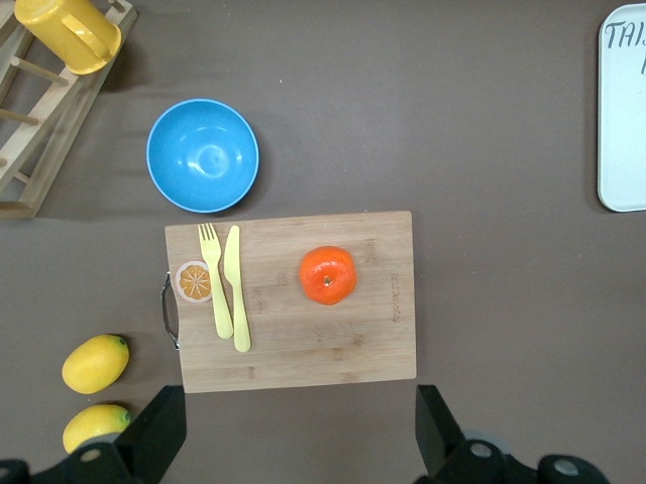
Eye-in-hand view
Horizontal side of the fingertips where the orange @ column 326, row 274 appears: right
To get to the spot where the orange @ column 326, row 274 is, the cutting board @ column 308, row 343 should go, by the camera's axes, 3 centimetres to the right, 10 centimetres up and 7 centimetres back.
